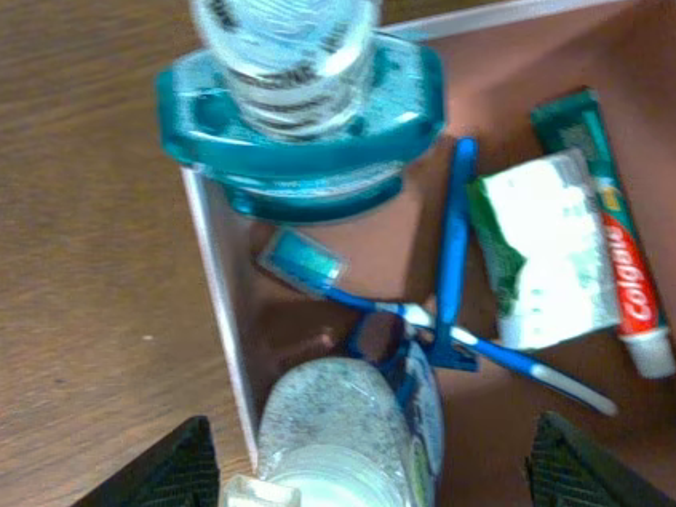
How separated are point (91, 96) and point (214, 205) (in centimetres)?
12.7

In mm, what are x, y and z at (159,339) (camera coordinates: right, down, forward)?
(-87, 42, 262)

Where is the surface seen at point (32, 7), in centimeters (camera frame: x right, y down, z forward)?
(-15.4, -12.5, 27.5)

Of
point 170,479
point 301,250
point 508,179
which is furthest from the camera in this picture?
point 301,250

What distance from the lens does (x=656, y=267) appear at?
243mm

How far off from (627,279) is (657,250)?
2.3 centimetres

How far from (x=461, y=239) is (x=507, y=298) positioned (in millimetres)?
36

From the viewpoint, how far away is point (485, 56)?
0.226m

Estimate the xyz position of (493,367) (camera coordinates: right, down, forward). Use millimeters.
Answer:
(79, 57, 257)

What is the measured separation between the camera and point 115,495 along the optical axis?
6.8 centimetres

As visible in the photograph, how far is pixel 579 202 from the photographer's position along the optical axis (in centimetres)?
22.8

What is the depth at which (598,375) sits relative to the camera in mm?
255

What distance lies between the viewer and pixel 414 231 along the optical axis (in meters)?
0.262

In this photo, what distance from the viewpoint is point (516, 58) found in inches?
9.63

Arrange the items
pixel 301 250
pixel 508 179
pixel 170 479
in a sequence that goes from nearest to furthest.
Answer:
pixel 170 479 < pixel 508 179 < pixel 301 250

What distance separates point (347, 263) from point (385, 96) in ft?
0.459

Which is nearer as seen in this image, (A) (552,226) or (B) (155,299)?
(A) (552,226)

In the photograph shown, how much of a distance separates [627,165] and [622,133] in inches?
0.64

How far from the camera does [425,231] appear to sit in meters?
0.262

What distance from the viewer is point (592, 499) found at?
2.64 inches

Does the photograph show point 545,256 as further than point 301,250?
No

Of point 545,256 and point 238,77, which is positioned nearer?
point 238,77

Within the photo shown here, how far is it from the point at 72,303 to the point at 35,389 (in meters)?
0.045
